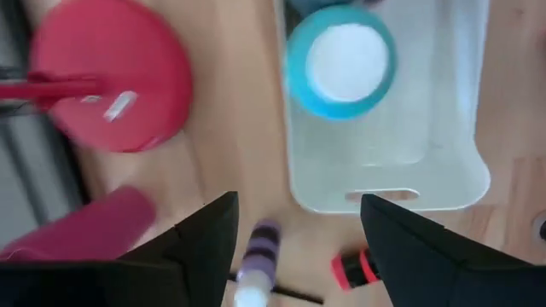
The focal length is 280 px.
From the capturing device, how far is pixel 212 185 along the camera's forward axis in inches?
11.88

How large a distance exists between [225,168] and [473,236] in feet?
0.888

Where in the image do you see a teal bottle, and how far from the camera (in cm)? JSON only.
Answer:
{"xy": [341, 60], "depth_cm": 10.5}

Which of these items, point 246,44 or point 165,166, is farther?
point 165,166

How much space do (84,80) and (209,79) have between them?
0.102 m

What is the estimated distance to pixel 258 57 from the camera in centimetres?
25.9

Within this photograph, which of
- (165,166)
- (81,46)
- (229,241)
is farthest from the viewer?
(165,166)

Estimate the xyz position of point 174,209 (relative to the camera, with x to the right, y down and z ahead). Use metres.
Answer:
(-0.115, 0.061, 0.315)

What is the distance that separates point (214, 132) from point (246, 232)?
0.389ft

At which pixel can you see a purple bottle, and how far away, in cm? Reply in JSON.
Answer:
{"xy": [260, 251], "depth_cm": 25.6}

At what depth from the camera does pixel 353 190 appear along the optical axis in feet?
0.758

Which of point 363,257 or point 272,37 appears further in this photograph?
point 363,257

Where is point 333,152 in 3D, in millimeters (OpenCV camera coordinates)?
(58, -4, 273)

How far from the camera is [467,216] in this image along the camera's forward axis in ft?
0.924

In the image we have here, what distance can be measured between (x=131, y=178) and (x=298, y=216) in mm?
191

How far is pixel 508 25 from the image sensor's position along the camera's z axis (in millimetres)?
230

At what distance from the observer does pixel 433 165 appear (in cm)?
24.9

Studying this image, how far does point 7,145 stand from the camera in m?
0.296

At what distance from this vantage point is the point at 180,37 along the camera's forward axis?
260mm
